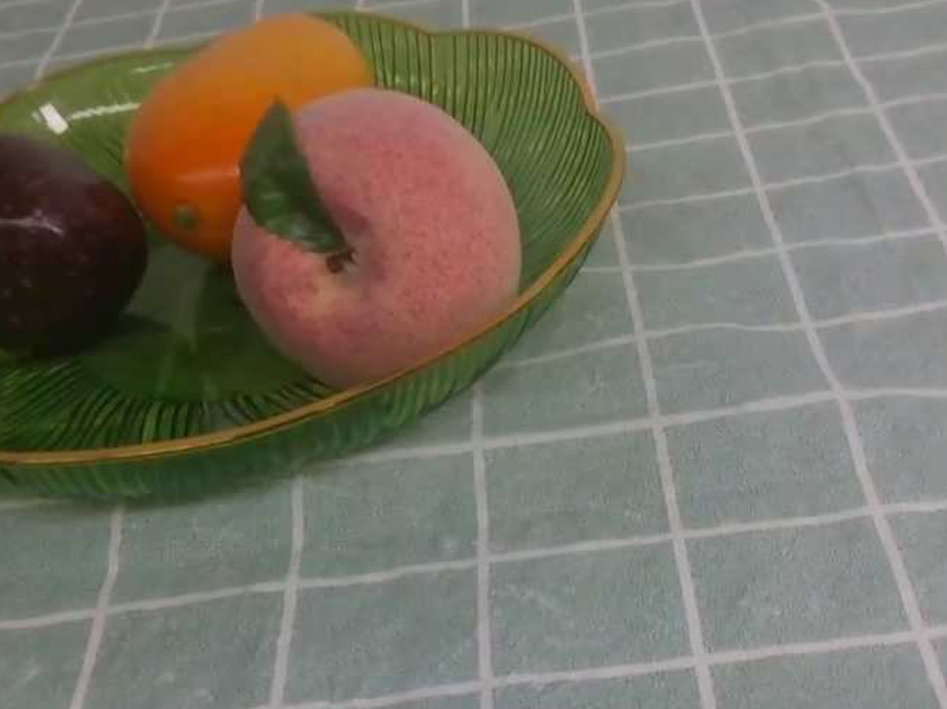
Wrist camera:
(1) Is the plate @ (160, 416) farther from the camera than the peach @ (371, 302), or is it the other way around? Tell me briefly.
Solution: That would be the plate.
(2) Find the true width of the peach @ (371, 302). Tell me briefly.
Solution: About 7.3 cm.
